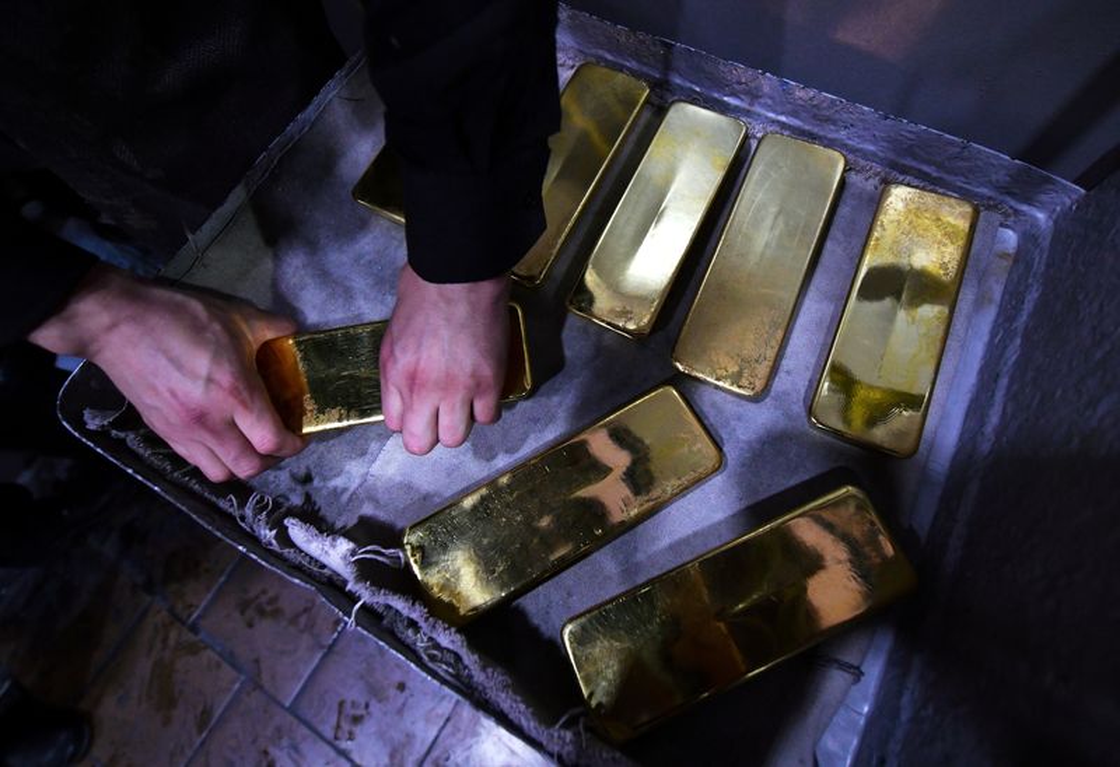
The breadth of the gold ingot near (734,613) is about 8.9 centimetres.
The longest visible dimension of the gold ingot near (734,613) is 24.0 centimetres.
